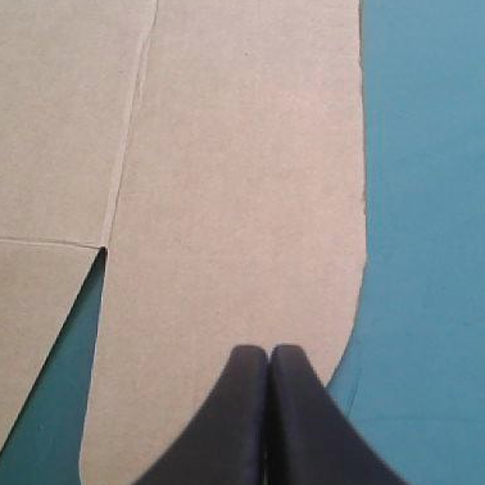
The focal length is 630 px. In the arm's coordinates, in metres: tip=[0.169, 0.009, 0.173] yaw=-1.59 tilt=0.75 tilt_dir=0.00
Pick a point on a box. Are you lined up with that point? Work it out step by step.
Box: at (238, 139)
Going straight down, the gripper lands at: (264, 429)
Gap right in the image ≈ -0.013 m
Gap up in the image ≈ 0.113 m
Image right, in the arm's axes = (cos(yaw), sin(yaw)) = (cos(-1.59), sin(-1.59)) = (-0.019, -1.000)
Image up, in the arm's axes = (-sin(yaw), cos(yaw)) = (1.000, -0.019)
Move = gap right × image right + gap up × image up = -0.013 × (-0.019, -1.000) + 0.113 × (1.000, -0.019) = (0.113, 0.011) m
Goal = tip + move = (0.169, 0.009) + (0.113, 0.011) = (0.282, 0.020) m
Distance to move = √(0.113² + 0.011²) = 0.114 m
Lined up (within 0.02 m)? 0.114 ≥ 0.02, so no
